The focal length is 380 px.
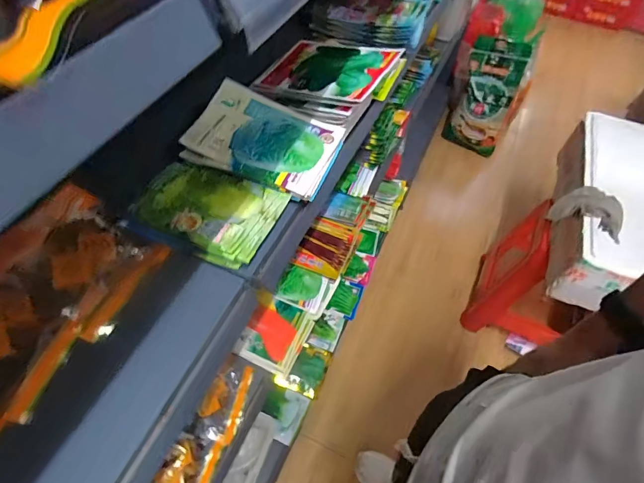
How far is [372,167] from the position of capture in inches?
40.95

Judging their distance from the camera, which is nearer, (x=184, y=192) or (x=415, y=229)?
(x=184, y=192)

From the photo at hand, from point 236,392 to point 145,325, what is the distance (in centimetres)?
30.0

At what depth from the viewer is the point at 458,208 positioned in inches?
76.45

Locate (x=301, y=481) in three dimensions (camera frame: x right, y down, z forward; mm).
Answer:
(-59, 688, 1101)

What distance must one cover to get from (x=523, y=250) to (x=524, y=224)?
3.89 inches

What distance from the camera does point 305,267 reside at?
85.3 cm

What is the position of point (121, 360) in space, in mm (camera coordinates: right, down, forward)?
(-243, 144, 466)

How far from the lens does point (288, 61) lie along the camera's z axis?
0.62m

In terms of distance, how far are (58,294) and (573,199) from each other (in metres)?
1.03

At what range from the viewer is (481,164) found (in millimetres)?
2007

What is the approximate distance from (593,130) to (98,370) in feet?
4.53

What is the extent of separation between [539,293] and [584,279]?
0.27 metres

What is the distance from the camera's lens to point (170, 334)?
1.625 feet

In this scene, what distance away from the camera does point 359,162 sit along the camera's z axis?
1.02 m

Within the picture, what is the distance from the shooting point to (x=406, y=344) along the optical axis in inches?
60.08

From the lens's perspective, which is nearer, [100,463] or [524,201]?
[100,463]

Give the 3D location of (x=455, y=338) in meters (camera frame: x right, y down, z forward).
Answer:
(0.532, 0.388, 1.531)

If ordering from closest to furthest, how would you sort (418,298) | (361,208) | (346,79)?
(346,79) → (361,208) → (418,298)

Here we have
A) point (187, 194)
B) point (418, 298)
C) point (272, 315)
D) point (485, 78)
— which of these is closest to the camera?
point (187, 194)

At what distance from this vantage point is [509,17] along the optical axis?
2004 mm

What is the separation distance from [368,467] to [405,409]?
365mm
